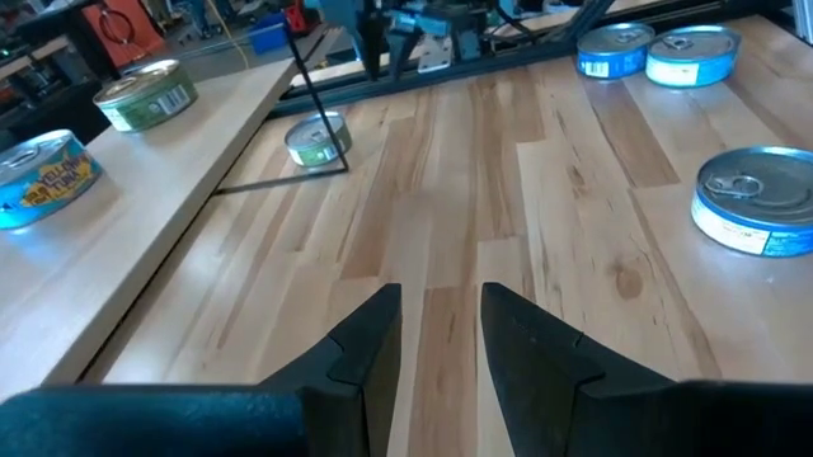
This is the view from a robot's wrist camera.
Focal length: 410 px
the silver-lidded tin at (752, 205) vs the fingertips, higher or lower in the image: higher
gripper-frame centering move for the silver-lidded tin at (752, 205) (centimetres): right: 22, then down: 2
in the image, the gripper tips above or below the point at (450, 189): below
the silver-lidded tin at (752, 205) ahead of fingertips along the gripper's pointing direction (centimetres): 17
